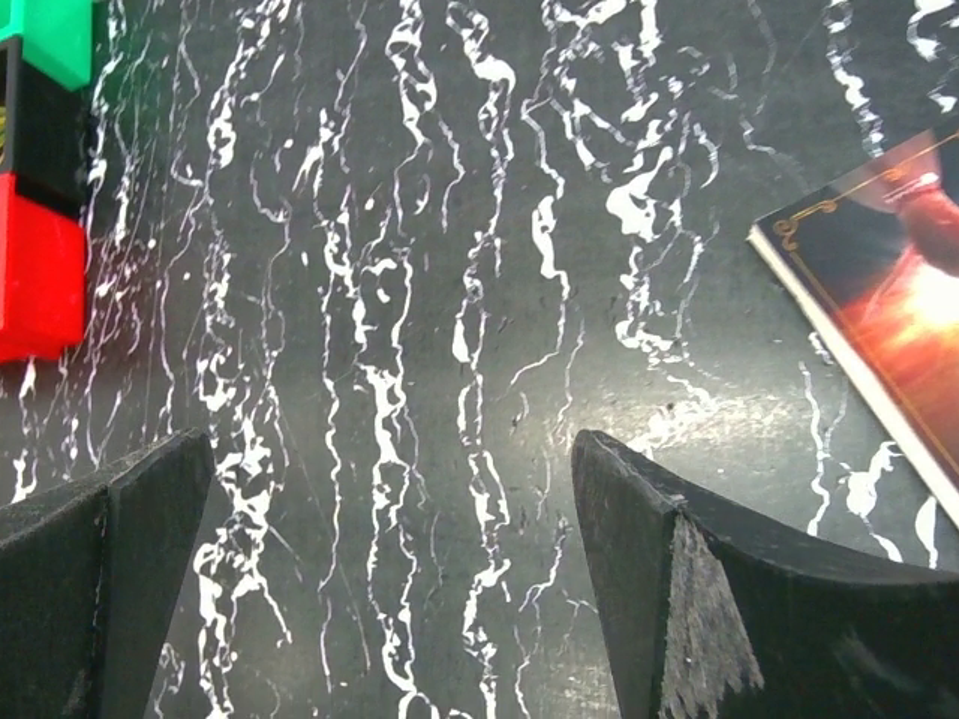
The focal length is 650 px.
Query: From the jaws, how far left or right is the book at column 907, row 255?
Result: 0.251 meters to the right
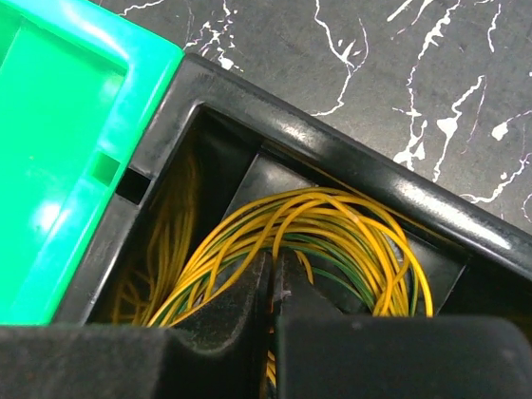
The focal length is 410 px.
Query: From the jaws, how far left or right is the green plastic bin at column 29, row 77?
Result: 0.109 meters to the left
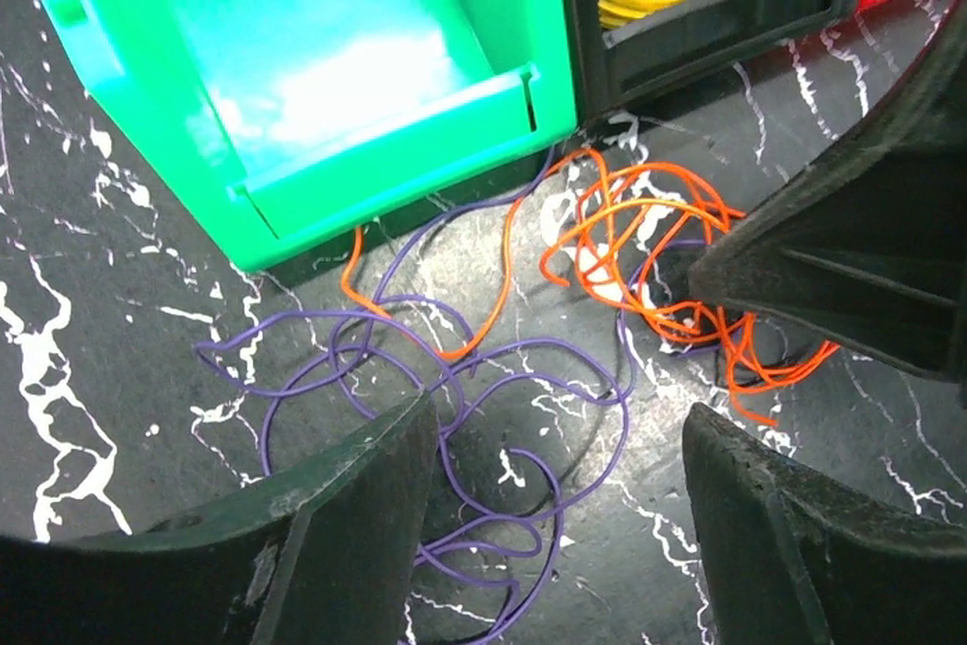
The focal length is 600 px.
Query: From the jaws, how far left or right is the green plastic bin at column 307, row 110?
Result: 0.091 meters to the left
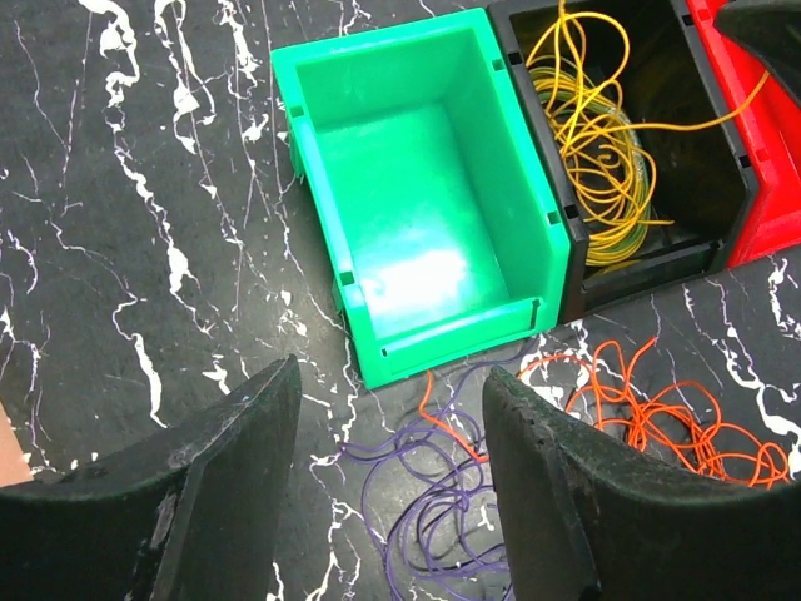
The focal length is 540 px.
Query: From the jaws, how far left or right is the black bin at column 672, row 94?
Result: 0.172 meters to the right
